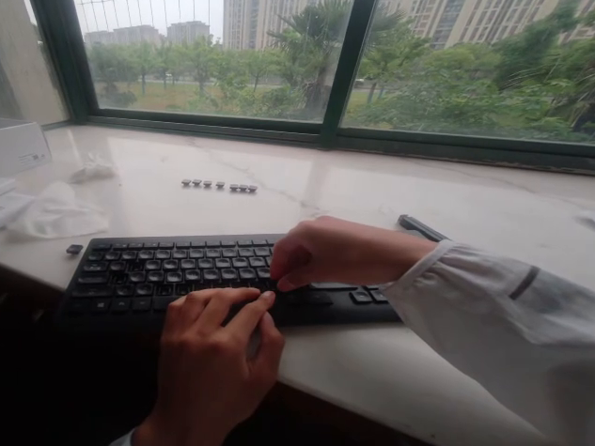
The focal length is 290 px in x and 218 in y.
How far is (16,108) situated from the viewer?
131.3 cm

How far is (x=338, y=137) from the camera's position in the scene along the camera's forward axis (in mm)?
839

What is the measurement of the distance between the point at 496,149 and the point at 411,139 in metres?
0.17

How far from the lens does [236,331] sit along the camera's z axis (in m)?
0.23

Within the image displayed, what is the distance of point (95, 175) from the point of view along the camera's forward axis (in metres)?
0.51

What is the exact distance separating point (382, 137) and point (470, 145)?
0.620 ft

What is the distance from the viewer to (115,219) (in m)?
0.39

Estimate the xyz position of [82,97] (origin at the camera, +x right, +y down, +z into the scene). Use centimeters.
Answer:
(-77.3, -60.8, 84.4)

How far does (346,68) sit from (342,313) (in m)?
0.69

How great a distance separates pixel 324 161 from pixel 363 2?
0.43 meters

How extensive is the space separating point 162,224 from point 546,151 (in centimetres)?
85.6

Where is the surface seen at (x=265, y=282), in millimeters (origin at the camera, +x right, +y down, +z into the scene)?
(-35, 80, 314)

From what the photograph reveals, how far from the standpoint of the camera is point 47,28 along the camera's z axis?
0.66 m

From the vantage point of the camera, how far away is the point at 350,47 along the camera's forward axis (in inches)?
25.51

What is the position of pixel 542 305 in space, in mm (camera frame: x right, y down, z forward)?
(128, 58, 217)

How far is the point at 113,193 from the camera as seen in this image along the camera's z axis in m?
0.47

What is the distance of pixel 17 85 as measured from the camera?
1.22m
